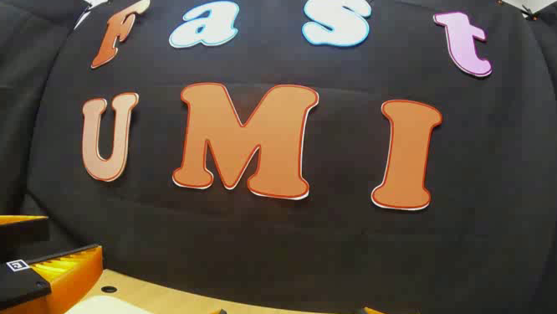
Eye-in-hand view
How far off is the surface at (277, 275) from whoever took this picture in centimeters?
66.4
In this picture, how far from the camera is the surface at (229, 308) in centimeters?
65.2
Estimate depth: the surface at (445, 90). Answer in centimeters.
61.6
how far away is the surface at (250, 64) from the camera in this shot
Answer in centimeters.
70.5
